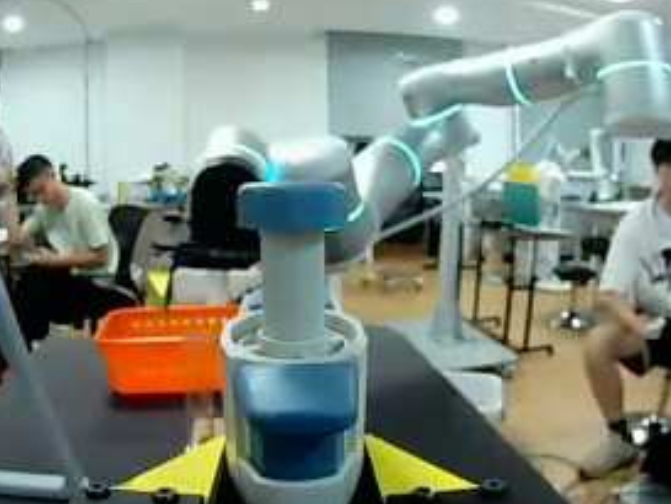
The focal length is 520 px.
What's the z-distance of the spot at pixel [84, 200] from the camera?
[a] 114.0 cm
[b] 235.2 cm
b
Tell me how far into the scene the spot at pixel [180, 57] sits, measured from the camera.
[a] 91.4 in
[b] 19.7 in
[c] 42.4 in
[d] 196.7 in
d
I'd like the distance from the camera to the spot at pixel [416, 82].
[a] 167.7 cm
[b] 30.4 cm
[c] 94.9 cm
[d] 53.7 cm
c
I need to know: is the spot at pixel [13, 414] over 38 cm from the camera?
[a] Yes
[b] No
a
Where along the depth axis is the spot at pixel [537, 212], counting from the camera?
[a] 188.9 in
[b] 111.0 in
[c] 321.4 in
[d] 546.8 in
b
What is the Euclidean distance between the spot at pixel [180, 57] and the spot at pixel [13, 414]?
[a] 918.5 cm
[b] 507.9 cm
b
